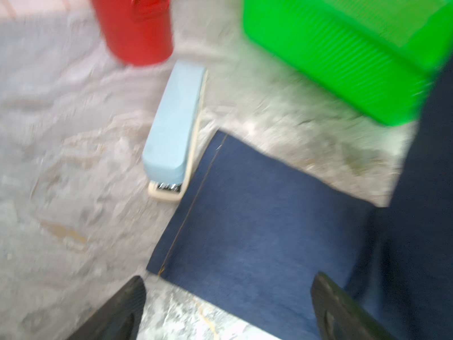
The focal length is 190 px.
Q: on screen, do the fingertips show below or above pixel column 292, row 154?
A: below
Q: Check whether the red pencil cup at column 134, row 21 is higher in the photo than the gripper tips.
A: yes
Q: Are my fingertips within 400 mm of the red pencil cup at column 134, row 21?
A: yes
